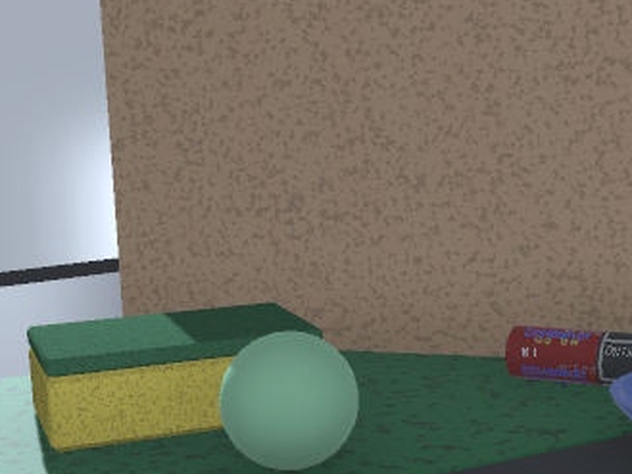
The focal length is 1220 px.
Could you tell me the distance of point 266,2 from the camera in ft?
1.737

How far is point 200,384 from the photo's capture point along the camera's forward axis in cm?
42.1

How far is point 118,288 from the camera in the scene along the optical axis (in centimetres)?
73.2

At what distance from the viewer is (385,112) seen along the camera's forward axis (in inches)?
20.33

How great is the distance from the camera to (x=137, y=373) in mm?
414

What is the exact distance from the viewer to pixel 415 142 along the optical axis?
51.3 cm

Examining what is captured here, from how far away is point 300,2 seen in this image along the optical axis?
52.4 cm
